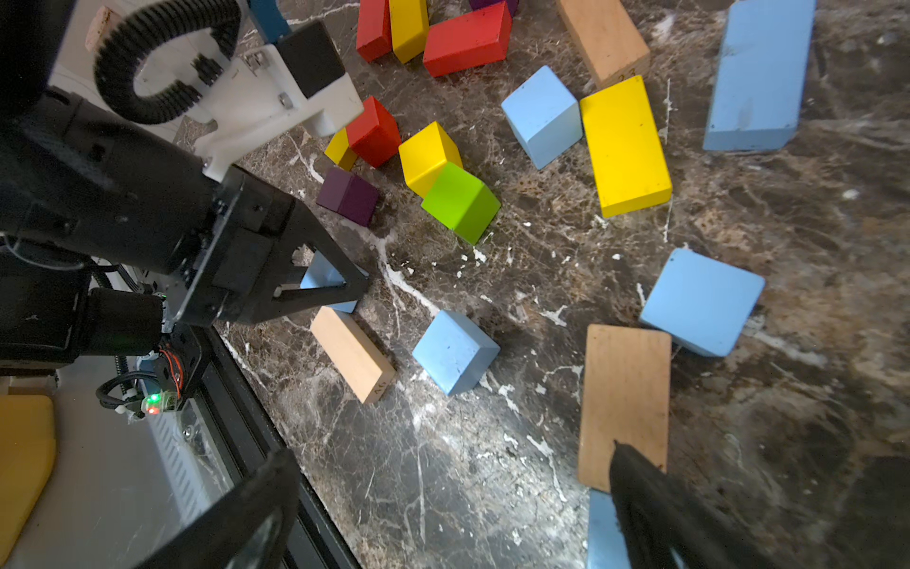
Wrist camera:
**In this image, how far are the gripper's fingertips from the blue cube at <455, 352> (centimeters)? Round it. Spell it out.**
Seven centimetres

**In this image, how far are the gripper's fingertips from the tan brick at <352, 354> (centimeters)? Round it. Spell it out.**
Fourteen centimetres

